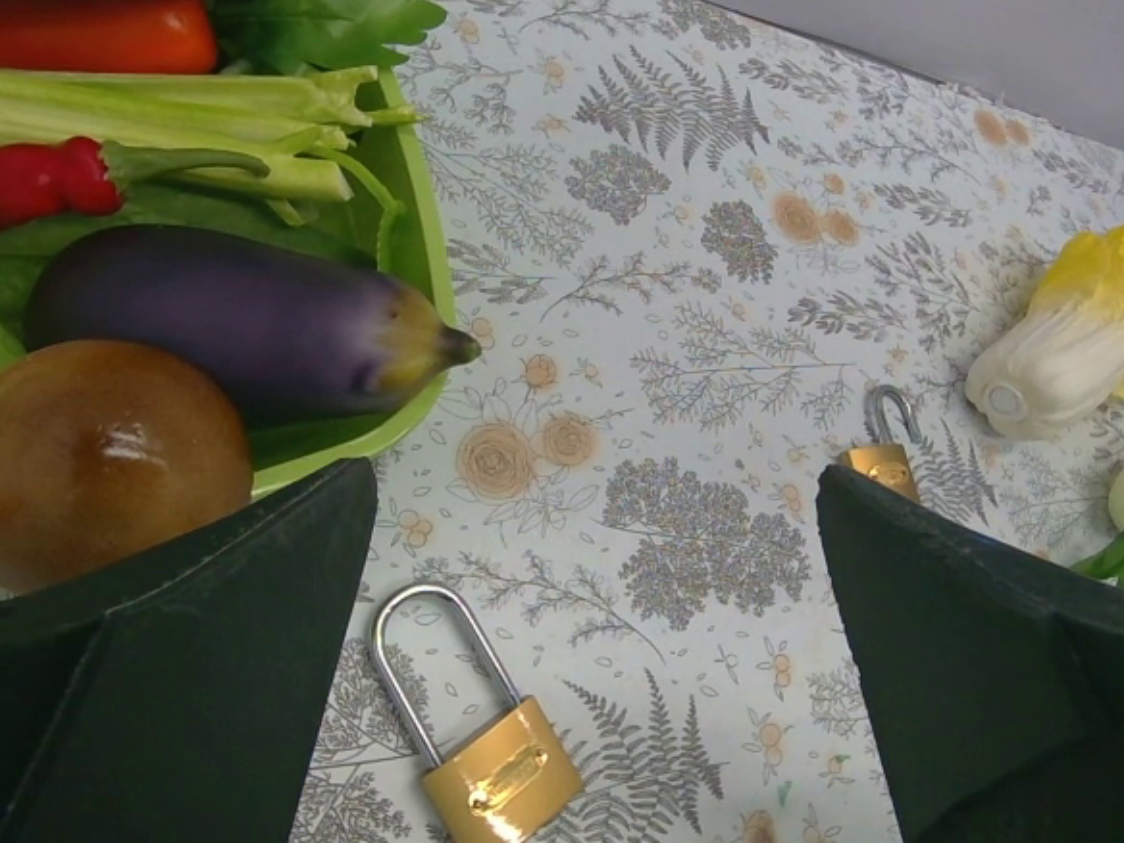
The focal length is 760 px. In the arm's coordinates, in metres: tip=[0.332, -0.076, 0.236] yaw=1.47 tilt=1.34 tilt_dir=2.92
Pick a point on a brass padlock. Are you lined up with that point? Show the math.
Brass padlock: pixel (882, 462)
Spot straight below the gripper: (383, 617)
Offset right in the image ≈ 0.284 m
Offset up in the image ≈ 0.106 m
Image right, in the arm's axes = (cos(yaw), sin(yaw)) = (cos(1.47), sin(1.47)) = (0.101, 0.995)
Image up, in the arm's axes = (-sin(yaw), cos(yaw)) = (-0.995, 0.101)
Move = offset right × image right + offset up × image up = 0.284 × (0.101, 0.995) + 0.106 × (-0.995, 0.101) = (-0.077, 0.293) m
New position = tip + move = (0.332, -0.076) + (-0.077, 0.293) = (0.255, 0.217) m
Distance to move = √((-0.077)² + 0.293²) = 0.303 m
Lined up (within 0.02 m)? 0.303 ≥ 0.02, so no
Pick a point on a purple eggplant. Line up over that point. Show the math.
Purple eggplant: pixel (305, 337)
Spot straight below the gripper: (383, 617)
Offset right in the image ≈ -0.054 m
Offset up in the image ≈ 0.071 m
Image right, in the arm's axes = (cos(yaw), sin(yaw)) = (cos(1.47), sin(1.47)) = (0.101, 0.995)
Image up, in the arm's axes = (-sin(yaw), cos(yaw)) = (-0.995, 0.101)
Move = offset right × image right + offset up × image up = -0.054 × (0.101, 0.995) + 0.071 × (-0.995, 0.101) = (-0.076, -0.047) m
New position = tip + move = (0.332, -0.076) + (-0.076, -0.047) = (0.256, -0.123) m
Distance to move = √((-0.076)² + (-0.047)²) = 0.089 m
Lined up already (within 0.02 m)? 0.089 ≥ 0.02, so no
